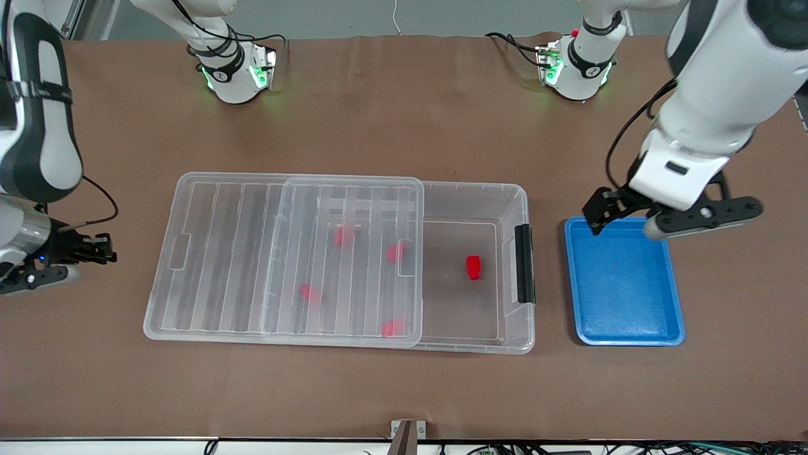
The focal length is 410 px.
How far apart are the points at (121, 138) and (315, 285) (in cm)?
86.9
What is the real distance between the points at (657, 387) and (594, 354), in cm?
15.9
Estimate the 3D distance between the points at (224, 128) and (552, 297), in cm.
109.2
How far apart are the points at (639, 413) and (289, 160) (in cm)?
114.5
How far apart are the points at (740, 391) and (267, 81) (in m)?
1.57
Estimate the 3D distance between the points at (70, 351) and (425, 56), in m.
1.31
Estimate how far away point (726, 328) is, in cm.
103.2
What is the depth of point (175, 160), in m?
1.24
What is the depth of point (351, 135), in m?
1.25
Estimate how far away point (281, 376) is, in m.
1.01
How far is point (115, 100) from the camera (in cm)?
131.5
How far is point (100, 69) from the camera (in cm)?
135.0
